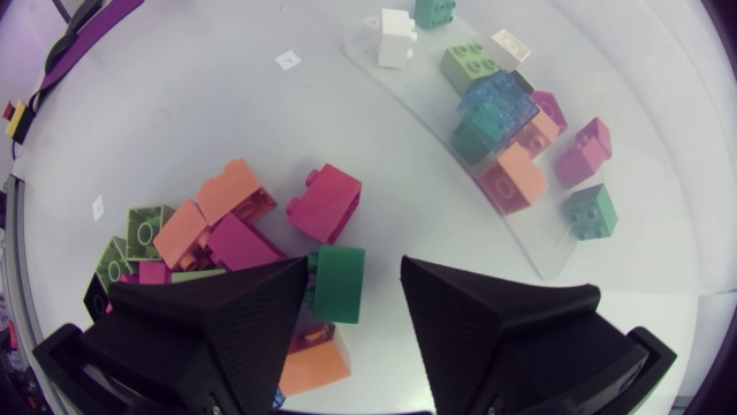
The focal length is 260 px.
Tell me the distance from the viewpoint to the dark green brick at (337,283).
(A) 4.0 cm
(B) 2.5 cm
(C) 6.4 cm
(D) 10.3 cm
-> (D)
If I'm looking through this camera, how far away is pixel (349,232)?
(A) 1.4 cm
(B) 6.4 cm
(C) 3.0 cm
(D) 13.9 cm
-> (D)
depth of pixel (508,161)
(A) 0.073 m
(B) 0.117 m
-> (B)
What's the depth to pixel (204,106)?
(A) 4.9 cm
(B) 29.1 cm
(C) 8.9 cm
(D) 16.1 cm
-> (D)
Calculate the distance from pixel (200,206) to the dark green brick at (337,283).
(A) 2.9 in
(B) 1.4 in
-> (A)
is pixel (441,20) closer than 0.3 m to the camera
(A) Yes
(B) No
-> (A)
